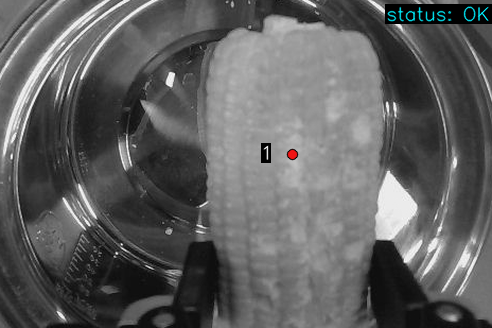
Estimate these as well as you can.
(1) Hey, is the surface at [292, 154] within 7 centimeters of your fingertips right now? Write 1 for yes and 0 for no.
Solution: 1
